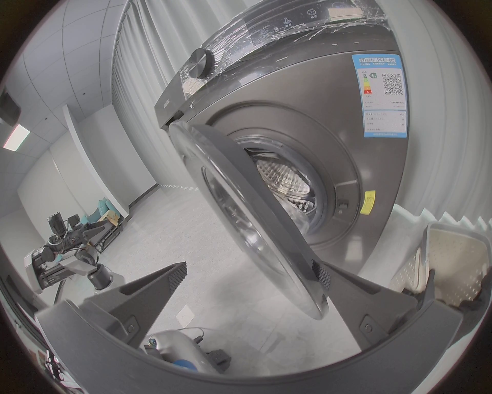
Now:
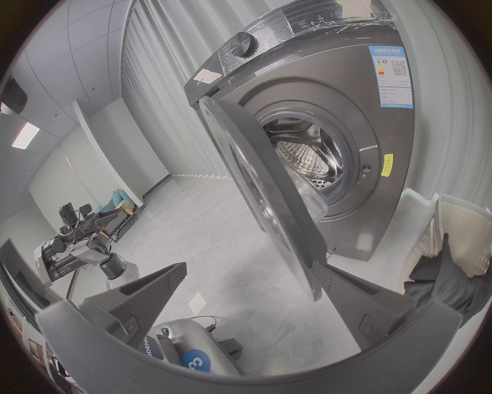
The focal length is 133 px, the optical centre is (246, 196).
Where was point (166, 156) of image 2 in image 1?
[153, 165]
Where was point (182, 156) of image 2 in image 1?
[168, 167]
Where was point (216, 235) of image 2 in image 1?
[198, 253]
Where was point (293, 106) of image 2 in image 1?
[258, 135]
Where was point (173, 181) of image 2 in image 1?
[160, 191]
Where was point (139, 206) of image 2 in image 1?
[125, 217]
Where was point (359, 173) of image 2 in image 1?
[334, 208]
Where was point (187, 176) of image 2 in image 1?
[174, 187]
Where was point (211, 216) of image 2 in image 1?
[194, 232]
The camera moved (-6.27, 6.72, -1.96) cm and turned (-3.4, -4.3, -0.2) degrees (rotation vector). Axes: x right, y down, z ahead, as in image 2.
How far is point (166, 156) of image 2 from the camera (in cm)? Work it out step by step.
Same point in image 1: (153, 165)
Lens distortion: too large to triangulate
Depth ≈ 259.0 cm
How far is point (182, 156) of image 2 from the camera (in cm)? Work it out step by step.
Same point in image 1: (168, 167)
Lens distortion: too large to triangulate
Depth ≈ 214.9 cm
